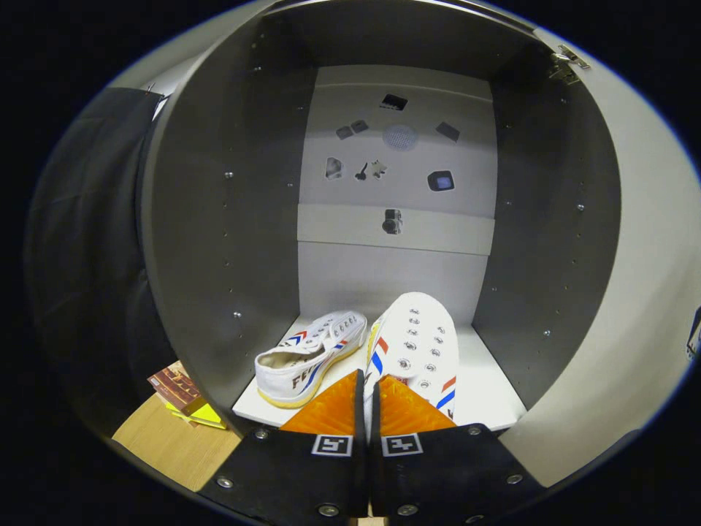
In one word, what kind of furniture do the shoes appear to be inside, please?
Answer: Cabinet
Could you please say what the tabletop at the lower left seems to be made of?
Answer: It seems to be made of light-coloured wood.
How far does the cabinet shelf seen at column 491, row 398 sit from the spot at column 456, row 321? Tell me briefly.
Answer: Looks like 21.3 cm.
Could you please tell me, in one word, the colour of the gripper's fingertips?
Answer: Orange
